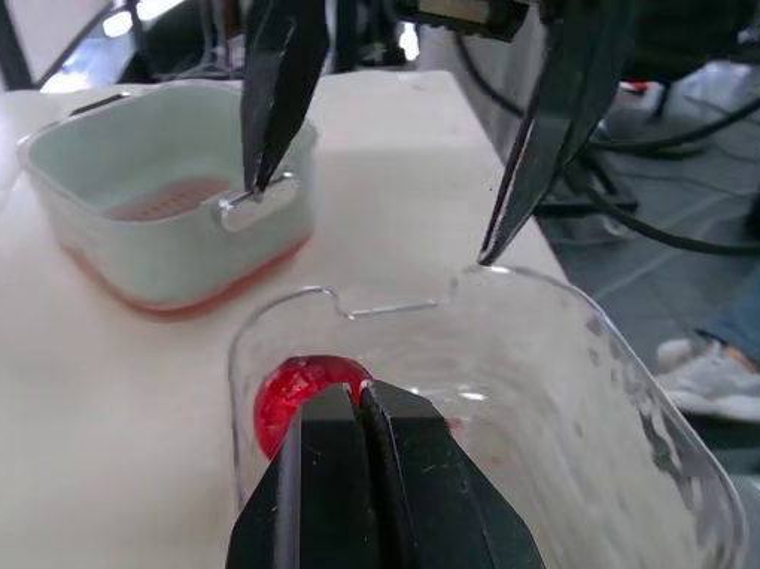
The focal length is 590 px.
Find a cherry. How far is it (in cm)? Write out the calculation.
Location: (298, 379)
Edge pixels: (255, 424), (352, 360)
Apparent size = √((352 - 255)² + (424 - 360)²) = 116 px
Physical size ≈ 2.8 cm
Distance = focal length × physical size / apparent size = 590 × 2.8 / 116 = 14.2 cm
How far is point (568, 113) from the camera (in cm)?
12.2
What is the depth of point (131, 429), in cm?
28.5
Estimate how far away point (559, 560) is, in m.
0.231
